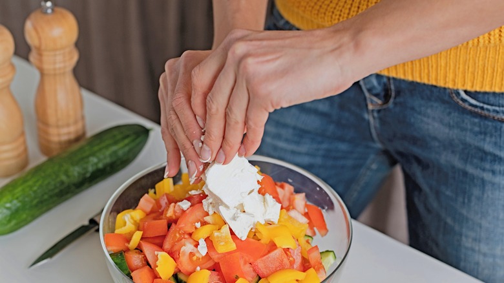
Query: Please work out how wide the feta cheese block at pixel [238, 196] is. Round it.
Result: roughly 0.06m
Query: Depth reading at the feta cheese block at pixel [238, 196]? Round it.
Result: It's 0.80m away.
